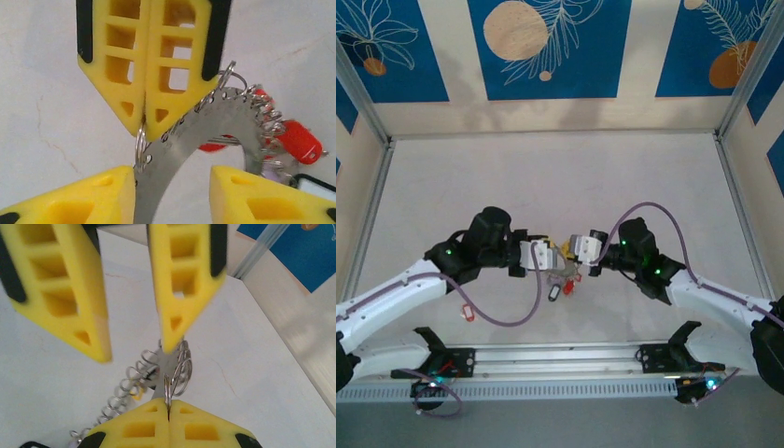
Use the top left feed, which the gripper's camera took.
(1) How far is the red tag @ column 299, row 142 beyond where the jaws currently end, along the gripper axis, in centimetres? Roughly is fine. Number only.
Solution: 10
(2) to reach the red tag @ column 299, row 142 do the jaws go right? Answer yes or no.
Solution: Yes.
